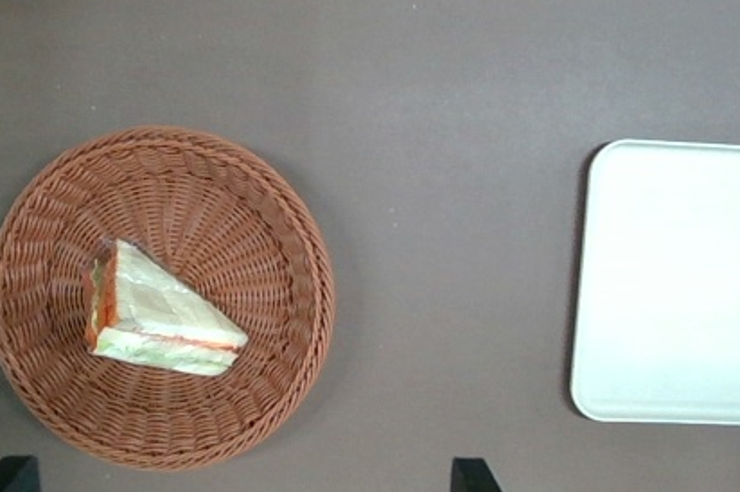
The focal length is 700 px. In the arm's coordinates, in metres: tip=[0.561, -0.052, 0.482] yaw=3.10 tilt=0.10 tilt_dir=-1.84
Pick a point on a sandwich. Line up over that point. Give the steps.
Sandwich: at (148, 320)
Where the gripper would land: (275, 269)
Error right in the image ~ -0.096 m
Error up in the image ~ -0.027 m
Image right, in the arm's axes = (cos(yaw), sin(yaw)) = (cos(3.10), sin(3.10)) = (-0.999, 0.042)
Image up, in the arm's axes = (-sin(yaw), cos(yaw)) = (-0.042, -0.999)
Move = error right * image right + error up * image up = -0.096 * (-0.999, 0.042) + (-0.027) * (-0.042, -0.999) = (0.097, 0.023) m
Target = tip + move = (0.561, -0.052) + (0.097, 0.023) = (0.658, -0.029) m
Distance to move = sqrt(0.097**2 + 0.023**2) = 0.100 m
Lined up already (within 0.02 m)? 0.100 >= 0.02, so no
